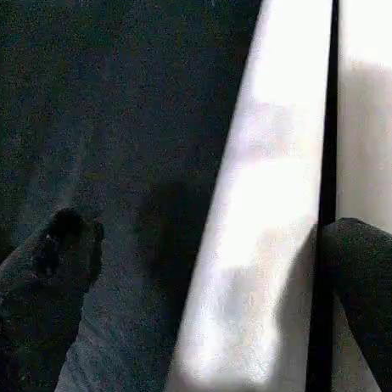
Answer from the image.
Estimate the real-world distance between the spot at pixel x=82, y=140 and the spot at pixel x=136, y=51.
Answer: 0.065 m.
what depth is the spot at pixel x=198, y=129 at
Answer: 0.176 m.
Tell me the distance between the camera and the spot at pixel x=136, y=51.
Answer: 0.195 m.
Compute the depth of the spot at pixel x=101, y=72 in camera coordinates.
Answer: 0.189 m.
